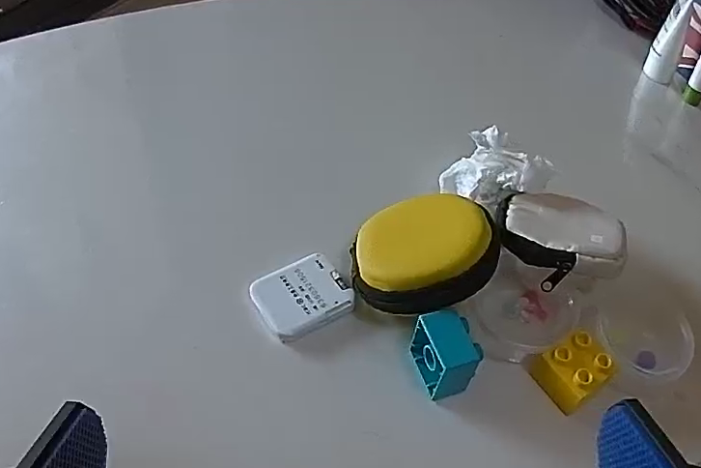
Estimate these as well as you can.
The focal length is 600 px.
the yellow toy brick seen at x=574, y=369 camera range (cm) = 28.0
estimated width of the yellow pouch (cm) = 7.6
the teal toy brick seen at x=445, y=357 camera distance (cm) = 26.5
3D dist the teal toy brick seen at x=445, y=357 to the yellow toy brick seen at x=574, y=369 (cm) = 7.2
